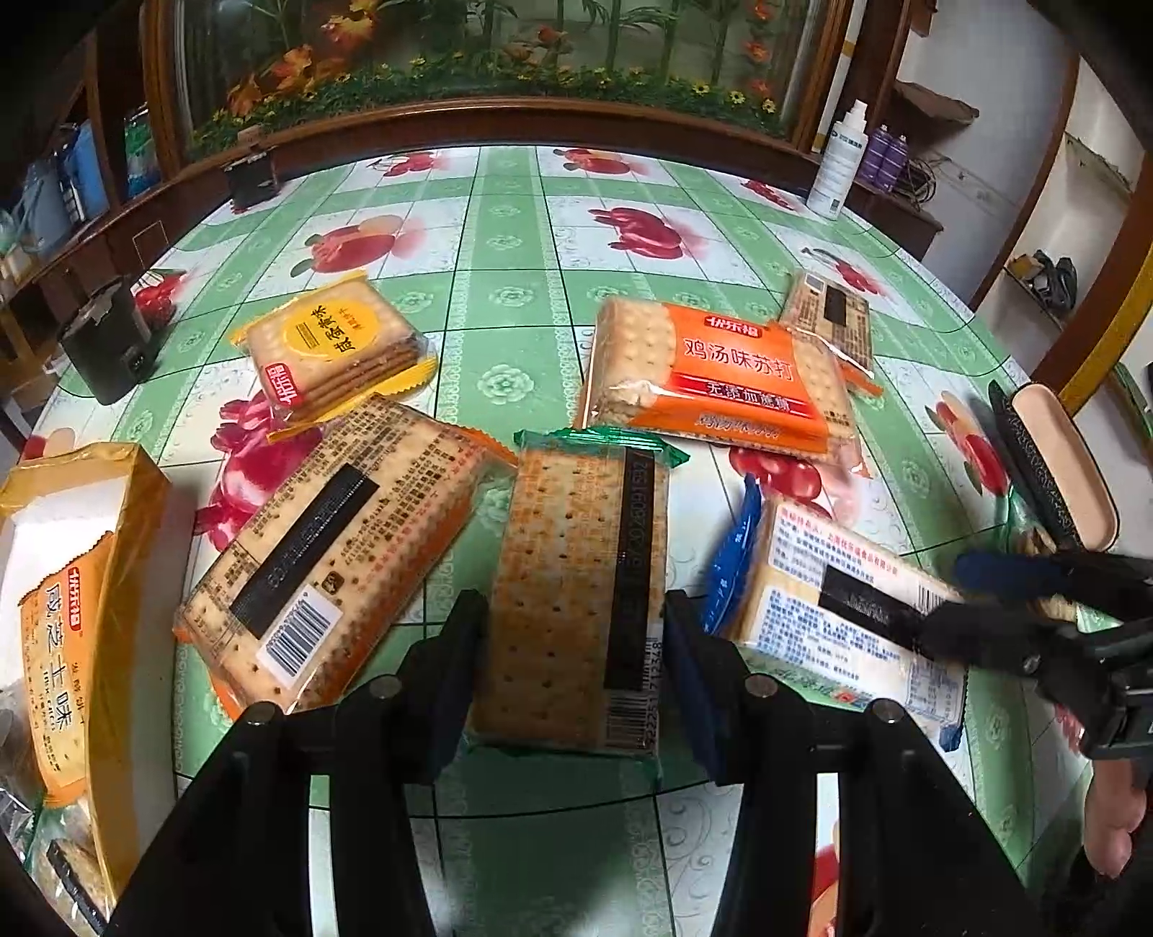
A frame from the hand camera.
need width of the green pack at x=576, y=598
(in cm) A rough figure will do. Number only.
4

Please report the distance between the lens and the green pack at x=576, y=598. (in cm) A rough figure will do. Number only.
11

